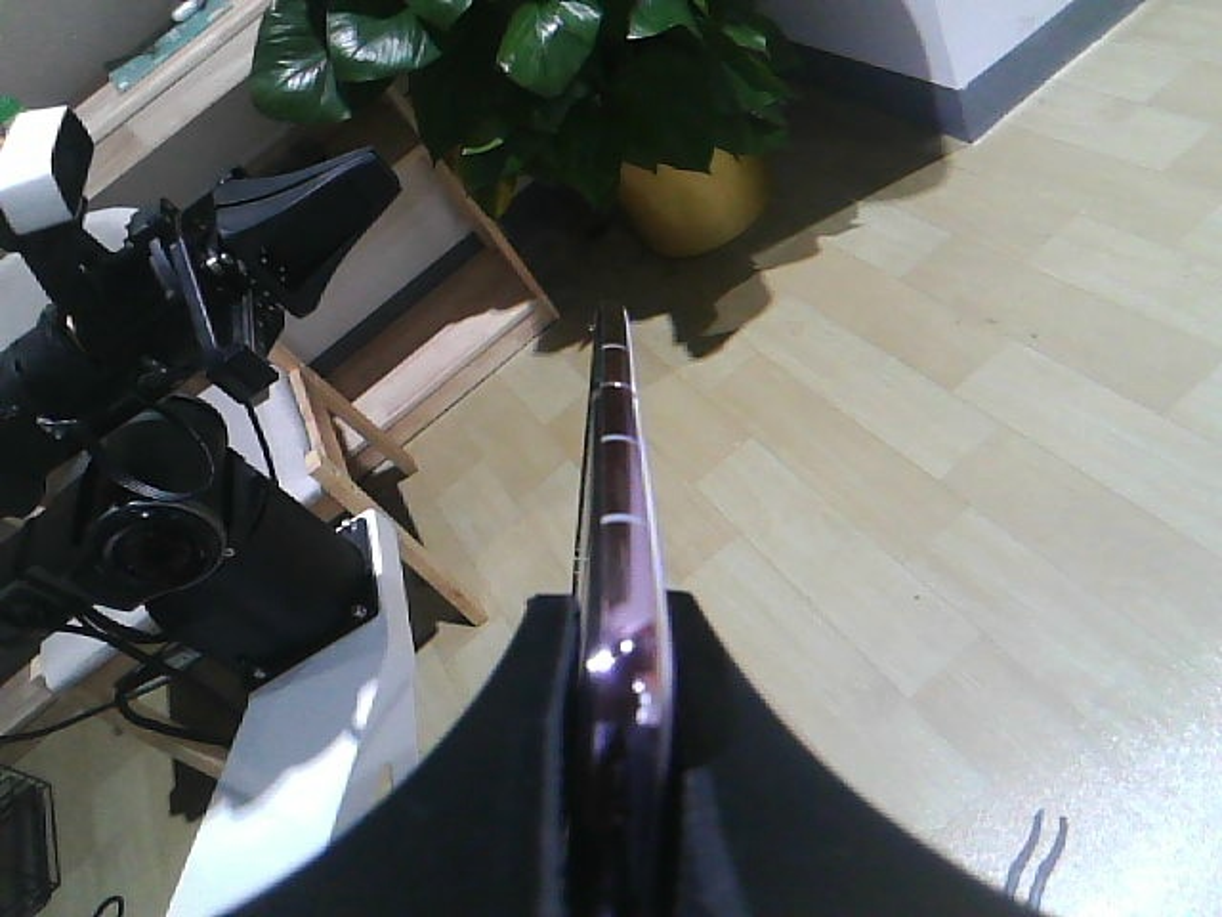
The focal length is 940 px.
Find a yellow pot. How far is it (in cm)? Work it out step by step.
Position in the image: (692, 201)
Opposite edges: (627, 216), (769, 193)
Size in the image = √((769 − 627)² + (216 − 193)²) = 144 px
Actual size ≈ 27.6 cm
Distance = focal length × actual size / size in the image = 940 × 27.6 / 144 = 180.2 cm
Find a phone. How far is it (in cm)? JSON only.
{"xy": [615, 480], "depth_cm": 12.7}
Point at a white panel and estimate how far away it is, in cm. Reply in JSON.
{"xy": [308, 747], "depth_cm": 54.1}
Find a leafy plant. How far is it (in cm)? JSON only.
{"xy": [556, 58], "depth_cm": 120.1}
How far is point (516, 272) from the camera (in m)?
1.88
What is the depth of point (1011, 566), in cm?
120.3
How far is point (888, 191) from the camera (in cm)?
173.6
